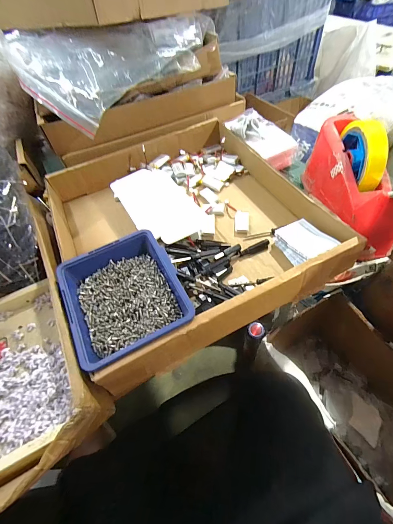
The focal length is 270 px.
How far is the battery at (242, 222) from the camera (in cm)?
41.5
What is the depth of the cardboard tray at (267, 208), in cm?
40.8
